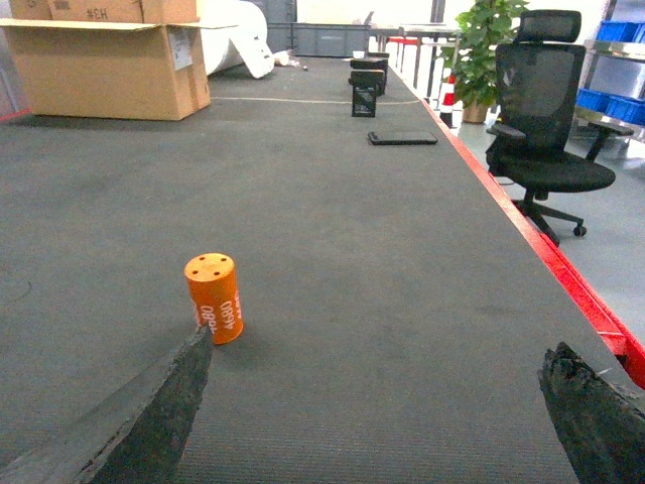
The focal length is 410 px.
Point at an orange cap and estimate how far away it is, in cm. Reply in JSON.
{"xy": [214, 296], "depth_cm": 37.0}
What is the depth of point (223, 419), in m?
0.334
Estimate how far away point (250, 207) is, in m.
0.689
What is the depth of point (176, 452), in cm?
8.5
